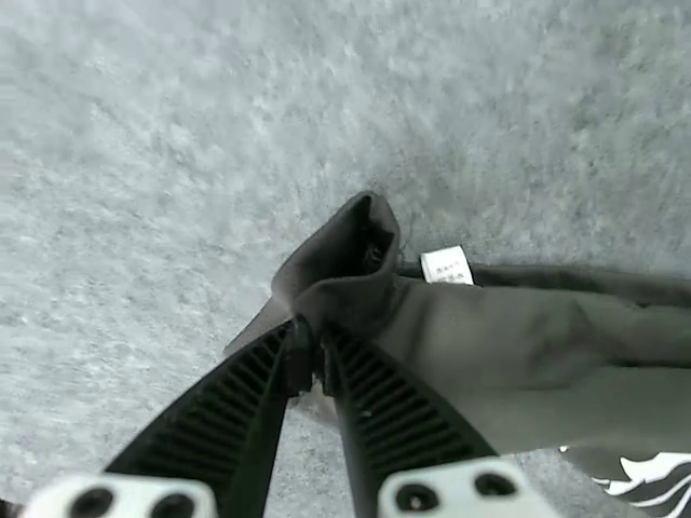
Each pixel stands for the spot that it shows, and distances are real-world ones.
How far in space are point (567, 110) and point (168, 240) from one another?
129 mm

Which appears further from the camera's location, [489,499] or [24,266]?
[24,266]

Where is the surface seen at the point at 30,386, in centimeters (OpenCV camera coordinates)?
(-11.6, 5.1, 18.9)

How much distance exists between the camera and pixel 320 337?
13.0 centimetres

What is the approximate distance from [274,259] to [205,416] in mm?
77

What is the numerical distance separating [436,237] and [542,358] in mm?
58

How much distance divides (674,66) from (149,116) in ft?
0.494

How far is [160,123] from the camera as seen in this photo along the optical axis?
14.2cm

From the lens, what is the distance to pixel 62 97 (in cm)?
13.8

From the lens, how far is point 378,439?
0.289 ft

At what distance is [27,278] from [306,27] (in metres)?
0.122

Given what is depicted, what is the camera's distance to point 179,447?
8.5cm

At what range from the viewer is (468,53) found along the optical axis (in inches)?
5.35

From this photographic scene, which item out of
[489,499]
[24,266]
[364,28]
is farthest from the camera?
[24,266]

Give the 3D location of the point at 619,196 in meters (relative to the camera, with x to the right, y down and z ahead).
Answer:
(0.092, -0.018, 0.159)

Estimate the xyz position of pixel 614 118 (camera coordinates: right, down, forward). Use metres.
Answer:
(0.084, -0.040, 0.146)

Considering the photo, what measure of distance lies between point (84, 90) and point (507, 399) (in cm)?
16.8

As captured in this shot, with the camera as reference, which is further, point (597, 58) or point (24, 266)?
point (24, 266)

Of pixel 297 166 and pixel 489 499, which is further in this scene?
pixel 297 166

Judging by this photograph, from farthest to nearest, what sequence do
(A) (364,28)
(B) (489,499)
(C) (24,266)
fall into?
(C) (24,266), (A) (364,28), (B) (489,499)

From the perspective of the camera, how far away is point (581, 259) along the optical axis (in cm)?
17.0

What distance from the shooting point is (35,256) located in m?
0.161

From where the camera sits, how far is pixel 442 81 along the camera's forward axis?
0.457 feet
